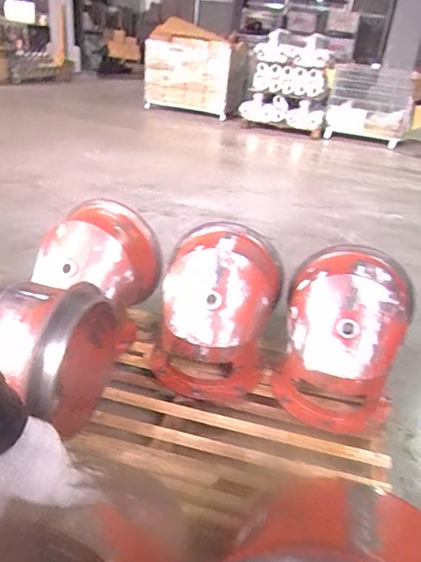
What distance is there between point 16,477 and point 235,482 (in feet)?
1.99

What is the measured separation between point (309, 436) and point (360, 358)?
23.2cm

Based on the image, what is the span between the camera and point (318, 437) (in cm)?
115.3

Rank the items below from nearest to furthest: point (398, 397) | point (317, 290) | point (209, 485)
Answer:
point (209, 485) < point (317, 290) < point (398, 397)

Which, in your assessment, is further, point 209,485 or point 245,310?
point 245,310

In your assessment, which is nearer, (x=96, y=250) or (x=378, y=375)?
(x=378, y=375)

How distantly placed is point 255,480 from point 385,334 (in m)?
0.48

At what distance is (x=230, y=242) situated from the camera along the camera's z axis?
50.86 inches

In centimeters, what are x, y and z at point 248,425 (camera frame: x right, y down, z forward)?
(9.5, 36.4, 115.0)

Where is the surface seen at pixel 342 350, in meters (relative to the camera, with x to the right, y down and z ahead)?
(0.325, 0.171, 1.129)

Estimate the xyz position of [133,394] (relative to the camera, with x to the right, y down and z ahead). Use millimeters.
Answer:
(-203, 298, 1215)

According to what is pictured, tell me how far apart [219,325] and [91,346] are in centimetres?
33.3

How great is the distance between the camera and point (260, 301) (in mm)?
1271

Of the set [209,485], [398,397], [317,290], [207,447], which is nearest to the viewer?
[209,485]

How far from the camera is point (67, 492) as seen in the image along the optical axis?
513mm

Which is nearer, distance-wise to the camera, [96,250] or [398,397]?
[96,250]

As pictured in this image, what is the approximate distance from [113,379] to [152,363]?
0.12 meters

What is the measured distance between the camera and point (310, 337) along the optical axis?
3.889 feet

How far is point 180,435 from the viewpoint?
111.4 cm

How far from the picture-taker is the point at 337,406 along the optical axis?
4.043 feet

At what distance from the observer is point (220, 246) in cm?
130.0

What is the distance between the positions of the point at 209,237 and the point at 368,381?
1.856 feet

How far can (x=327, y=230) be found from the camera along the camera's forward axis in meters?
2.81
